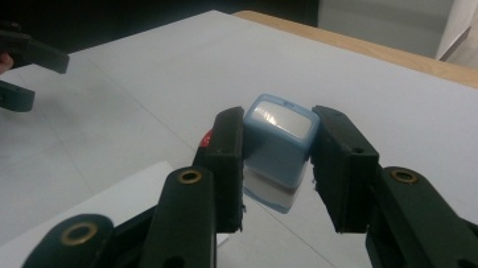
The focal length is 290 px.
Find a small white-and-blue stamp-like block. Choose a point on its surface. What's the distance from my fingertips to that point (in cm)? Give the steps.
Where the fingertips would meet: pixel (275, 131), depth ≈ 11.2 cm
Small white-and-blue stamp-like block: pixel (281, 124), depth ≈ 9.0 cm
Forward = object depth - fingertip depth = 9.0 - 11.2 = -2.2 cm
Right of the fingertips ≈ 0.0 cm
Down from the fingertips ≈ -0.3 cm
Total distance = √(forward² + right² + down²) = √((-2.2)² + 0.0² + (-0.3)²) = 2.2 cm
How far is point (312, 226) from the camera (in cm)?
20.8
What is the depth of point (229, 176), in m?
0.073
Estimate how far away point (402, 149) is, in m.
0.266
